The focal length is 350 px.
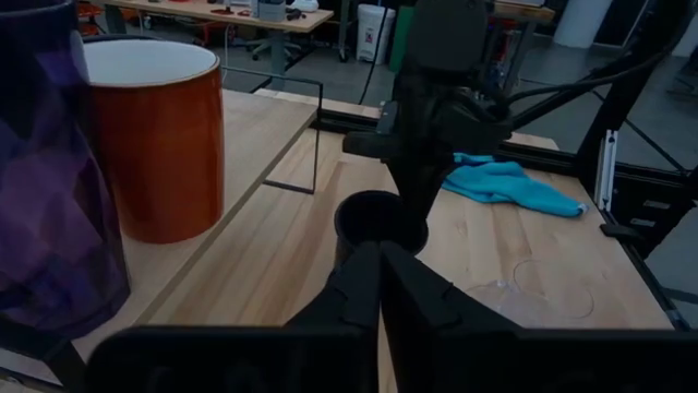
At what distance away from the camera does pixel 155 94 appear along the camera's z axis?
0.186 meters

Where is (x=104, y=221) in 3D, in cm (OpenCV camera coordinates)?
(-11.6, 1.0, 16.5)

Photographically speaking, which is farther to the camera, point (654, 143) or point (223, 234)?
point (654, 143)

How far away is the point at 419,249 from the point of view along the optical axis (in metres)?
0.373

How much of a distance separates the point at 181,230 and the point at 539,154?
2.454 feet

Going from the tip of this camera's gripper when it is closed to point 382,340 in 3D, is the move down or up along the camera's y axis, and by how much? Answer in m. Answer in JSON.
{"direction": "down", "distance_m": 0.130}

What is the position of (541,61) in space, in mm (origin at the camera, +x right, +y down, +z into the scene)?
(2510, -1823, 4622)

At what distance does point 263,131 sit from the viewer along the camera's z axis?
1.368ft

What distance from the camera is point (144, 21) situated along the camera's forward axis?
3724mm

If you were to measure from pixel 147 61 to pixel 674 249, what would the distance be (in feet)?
9.436

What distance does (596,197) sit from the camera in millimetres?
670

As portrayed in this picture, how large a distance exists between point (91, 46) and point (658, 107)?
5398mm

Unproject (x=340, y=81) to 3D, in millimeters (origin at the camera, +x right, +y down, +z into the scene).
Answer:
(-108, -1218, 3628)

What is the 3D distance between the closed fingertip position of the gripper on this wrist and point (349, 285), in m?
0.037

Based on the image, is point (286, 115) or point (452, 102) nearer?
point (452, 102)

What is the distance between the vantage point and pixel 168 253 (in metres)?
0.246

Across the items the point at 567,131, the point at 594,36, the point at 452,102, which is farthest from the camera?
the point at 594,36

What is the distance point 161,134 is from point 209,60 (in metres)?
0.058

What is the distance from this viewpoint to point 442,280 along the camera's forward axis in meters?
0.078

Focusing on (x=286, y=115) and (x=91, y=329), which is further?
(x=286, y=115)

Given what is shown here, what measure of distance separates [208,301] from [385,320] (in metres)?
0.349

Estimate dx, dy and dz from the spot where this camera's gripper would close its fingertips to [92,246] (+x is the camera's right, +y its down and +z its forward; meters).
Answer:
(-0.129, 0.002, 0.051)

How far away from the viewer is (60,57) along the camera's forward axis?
119mm

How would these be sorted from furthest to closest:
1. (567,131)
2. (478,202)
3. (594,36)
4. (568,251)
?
(594,36) → (567,131) → (478,202) → (568,251)

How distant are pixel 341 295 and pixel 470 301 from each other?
0.025m

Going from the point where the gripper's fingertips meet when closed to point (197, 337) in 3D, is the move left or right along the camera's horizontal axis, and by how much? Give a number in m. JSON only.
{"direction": "left", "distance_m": 0.025}

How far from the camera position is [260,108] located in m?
0.473
